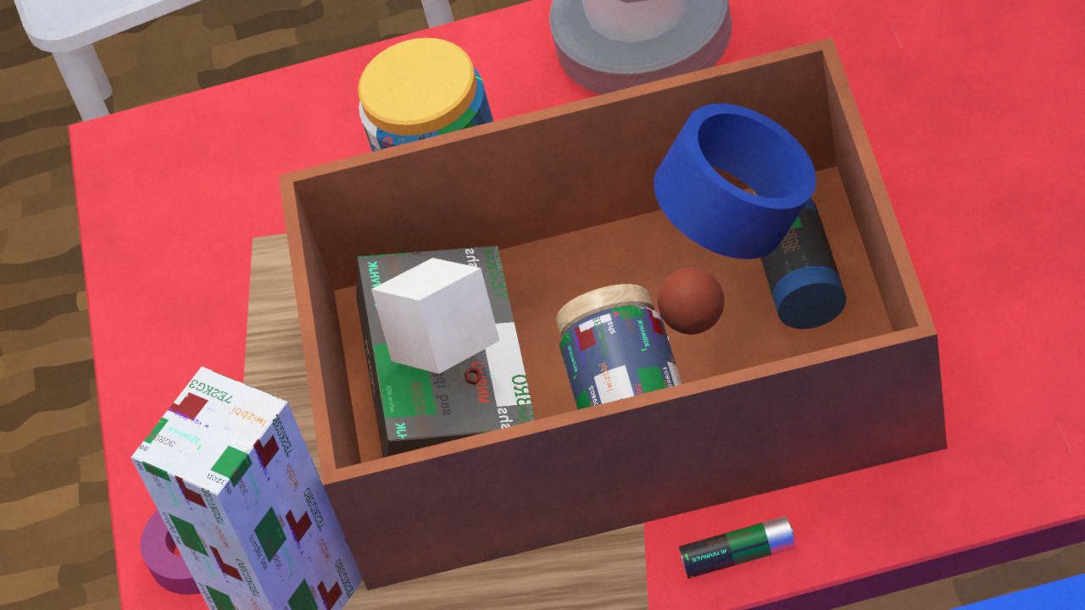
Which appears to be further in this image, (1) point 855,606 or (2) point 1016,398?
(1) point 855,606

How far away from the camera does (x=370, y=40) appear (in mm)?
3157

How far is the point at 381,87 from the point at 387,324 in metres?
0.198

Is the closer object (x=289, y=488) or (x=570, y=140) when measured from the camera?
(x=289, y=488)

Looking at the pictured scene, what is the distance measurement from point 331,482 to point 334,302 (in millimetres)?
258

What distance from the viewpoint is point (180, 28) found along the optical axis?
3.229m

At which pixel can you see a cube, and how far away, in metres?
(436, 315), 1.613 metres

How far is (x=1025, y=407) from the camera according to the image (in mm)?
1637

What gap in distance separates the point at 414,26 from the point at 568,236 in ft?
4.638

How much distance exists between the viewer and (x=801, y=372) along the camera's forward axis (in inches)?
60.65

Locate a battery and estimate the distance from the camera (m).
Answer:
(737, 546), 1.586 m

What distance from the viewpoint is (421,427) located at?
64.27 inches

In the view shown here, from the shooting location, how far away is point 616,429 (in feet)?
5.092

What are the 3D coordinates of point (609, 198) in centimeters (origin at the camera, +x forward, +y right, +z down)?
(177.0, 4.6, -7.3)

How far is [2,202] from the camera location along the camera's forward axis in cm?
309.3

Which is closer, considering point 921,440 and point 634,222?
point 921,440

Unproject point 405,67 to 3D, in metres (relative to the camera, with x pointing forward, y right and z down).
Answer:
(1.767, -0.094, -0.164)

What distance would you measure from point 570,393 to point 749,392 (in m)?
0.188

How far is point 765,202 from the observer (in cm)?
162.8
